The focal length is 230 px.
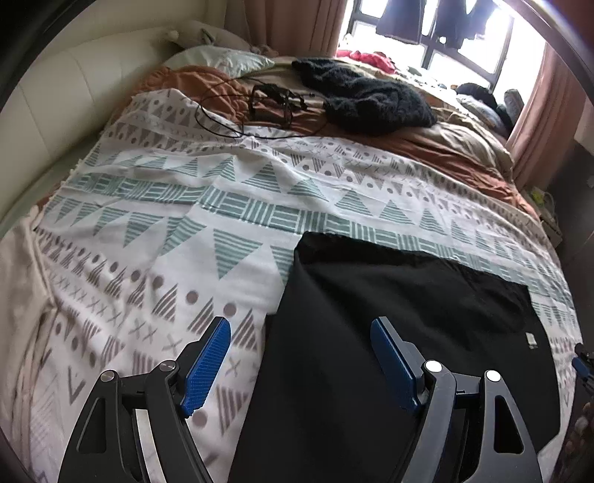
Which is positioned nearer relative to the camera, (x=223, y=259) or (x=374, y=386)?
(x=374, y=386)

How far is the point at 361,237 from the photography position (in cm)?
32.8

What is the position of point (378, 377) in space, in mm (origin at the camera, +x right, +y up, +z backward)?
(76, -114, -187)

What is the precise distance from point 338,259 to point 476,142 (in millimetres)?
907

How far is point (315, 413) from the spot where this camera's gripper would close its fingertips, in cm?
10.1

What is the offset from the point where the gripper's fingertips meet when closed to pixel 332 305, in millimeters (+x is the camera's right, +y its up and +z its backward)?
(34, -13, -94)

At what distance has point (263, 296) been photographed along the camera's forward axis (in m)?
0.24

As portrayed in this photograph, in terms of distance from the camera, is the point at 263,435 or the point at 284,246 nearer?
the point at 263,435

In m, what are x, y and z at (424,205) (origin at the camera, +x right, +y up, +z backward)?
(0.261, 0.110, -0.413)

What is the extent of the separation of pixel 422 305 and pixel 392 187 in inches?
11.75

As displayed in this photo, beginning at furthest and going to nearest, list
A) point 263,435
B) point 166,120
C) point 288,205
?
point 166,120
point 288,205
point 263,435

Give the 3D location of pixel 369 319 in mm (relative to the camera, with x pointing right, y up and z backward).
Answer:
(71, -61, -214)

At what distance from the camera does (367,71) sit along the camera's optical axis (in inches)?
36.19

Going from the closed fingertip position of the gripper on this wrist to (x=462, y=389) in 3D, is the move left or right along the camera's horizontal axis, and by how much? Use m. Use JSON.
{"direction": "right", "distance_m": 0.059}

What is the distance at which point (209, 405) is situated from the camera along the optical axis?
158mm

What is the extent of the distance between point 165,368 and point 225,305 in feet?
0.54

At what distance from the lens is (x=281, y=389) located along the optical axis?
0.533 ft

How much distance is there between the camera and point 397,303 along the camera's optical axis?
0.745 feet

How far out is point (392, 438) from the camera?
0.15 m

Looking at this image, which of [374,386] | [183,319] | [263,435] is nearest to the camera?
[263,435]

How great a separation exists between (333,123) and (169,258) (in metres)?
0.54

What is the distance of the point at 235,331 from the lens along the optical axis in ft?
0.70

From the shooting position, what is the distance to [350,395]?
174 millimetres

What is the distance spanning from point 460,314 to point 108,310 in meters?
0.42

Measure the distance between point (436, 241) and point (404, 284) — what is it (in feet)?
0.56

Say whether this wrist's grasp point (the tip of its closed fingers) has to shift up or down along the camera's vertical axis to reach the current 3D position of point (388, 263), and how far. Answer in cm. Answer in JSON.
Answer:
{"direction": "up", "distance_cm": 2.8}

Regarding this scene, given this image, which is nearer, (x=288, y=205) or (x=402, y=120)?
(x=288, y=205)
